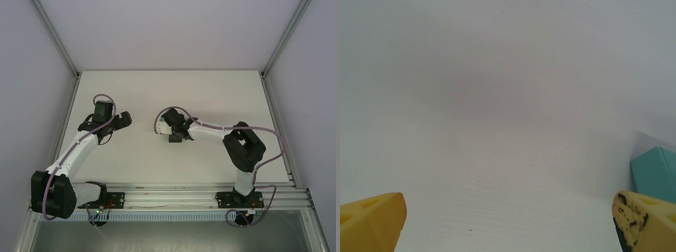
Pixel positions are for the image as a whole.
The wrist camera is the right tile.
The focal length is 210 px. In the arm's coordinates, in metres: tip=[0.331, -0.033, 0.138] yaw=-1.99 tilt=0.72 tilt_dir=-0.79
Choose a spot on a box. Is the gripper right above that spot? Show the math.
Box: pixel (658, 176)
Spot straight below the gripper: (473, 183)
Gap right in the picture ≈ 0.195 m
Gap up in the picture ≈ 0.006 m
Picture right, in the arm's axes = (cos(yaw), sin(yaw)) = (cos(-1.99), sin(-1.99)) = (-0.407, -0.913)
Picture up, in the arm's axes = (-sin(yaw), cos(yaw)) = (0.913, -0.407)
Move = gap right * picture right + gap up * picture up = 0.195 * (-0.407, -0.913) + 0.006 * (0.913, -0.407) = (-0.074, -0.180) m
New position = tip + move = (0.331, -0.033) + (-0.074, -0.180) = (0.257, -0.213) m
Distance to move = sqrt((-0.074)^2 + (-0.180)^2) = 0.195 m
Lined up (within 0.02 m)? 0.195 >= 0.02, so no
